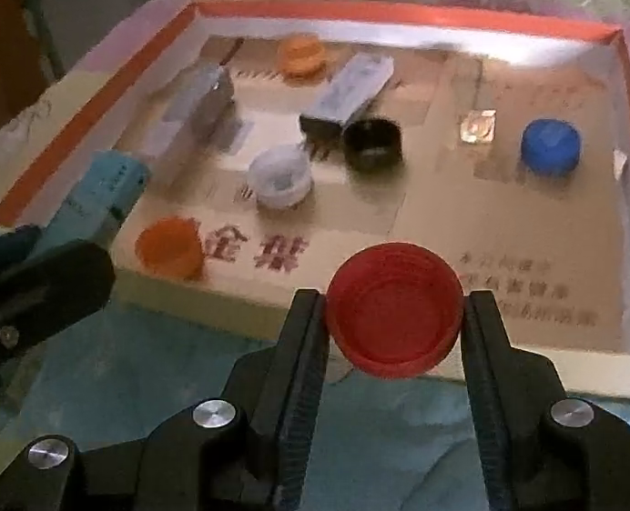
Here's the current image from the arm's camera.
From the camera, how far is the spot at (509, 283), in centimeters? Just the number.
22.1

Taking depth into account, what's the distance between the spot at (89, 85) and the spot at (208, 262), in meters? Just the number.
0.205

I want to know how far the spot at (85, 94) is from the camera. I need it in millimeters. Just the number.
364

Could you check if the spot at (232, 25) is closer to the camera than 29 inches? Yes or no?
Yes

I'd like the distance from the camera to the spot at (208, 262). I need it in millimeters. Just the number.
253

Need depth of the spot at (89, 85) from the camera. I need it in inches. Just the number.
14.6

